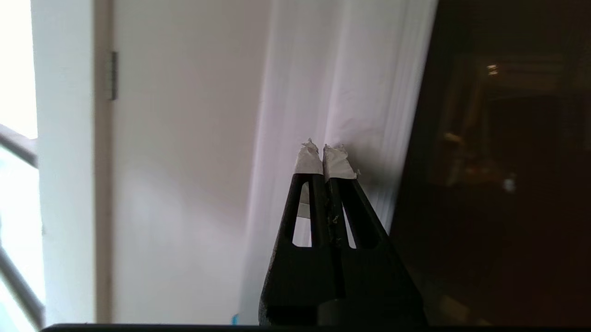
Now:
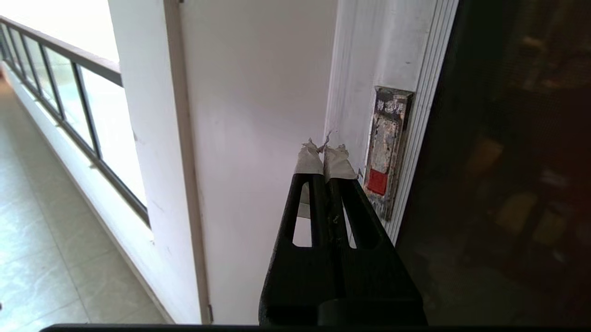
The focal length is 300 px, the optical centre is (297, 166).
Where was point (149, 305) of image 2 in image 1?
out of view
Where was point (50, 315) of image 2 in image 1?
out of view
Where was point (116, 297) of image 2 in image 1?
out of view
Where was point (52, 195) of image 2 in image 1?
out of view
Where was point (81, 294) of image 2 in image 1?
out of view
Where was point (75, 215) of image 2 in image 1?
out of view
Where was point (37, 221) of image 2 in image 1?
out of view
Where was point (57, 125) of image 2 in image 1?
out of view
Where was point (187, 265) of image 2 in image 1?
out of view
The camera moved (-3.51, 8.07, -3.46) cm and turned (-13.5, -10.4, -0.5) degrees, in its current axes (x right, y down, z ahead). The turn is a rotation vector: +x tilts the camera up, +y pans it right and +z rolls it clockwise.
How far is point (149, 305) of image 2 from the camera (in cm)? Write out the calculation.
Same point in image 1: out of view, so can't triangulate
Estimated depth: about 165.8 cm
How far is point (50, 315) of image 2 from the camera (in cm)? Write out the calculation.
Same point in image 1: out of view, so can't triangulate
Estimated depth: about 160.6 cm
